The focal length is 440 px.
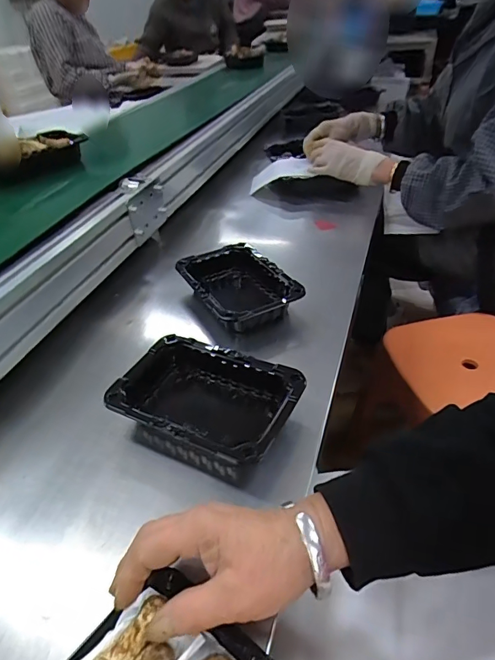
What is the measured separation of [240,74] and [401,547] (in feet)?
5.48

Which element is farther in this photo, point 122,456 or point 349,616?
point 122,456

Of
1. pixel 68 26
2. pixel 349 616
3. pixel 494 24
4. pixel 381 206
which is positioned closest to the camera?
pixel 349 616

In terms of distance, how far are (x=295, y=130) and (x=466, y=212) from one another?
77.7 cm

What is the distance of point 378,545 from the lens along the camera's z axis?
299mm

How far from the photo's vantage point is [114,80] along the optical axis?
5.935 ft

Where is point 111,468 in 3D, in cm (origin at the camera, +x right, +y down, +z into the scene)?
(-13.8, 14.0, 44.5)

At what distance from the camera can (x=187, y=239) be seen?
83.6 cm

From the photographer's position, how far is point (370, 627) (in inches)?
13.93

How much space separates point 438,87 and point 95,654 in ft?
3.75

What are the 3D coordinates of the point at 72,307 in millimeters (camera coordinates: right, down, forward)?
(-241, -32, 606)

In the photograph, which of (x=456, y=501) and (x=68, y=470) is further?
(x=68, y=470)

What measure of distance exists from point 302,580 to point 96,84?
204.1cm

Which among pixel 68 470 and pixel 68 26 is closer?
pixel 68 470

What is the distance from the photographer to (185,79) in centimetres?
195.5

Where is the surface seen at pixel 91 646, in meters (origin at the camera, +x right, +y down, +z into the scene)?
(-0.099, 0.200, 0.277)

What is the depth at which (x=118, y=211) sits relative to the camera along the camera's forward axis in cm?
66.4

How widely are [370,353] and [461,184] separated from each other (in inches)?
18.98

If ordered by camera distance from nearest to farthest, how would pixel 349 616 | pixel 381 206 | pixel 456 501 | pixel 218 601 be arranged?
pixel 218 601 < pixel 456 501 < pixel 349 616 < pixel 381 206

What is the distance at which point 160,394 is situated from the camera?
518mm

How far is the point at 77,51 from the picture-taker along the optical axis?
178.0 centimetres

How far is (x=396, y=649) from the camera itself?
0.33 m

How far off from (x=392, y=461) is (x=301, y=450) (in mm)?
161
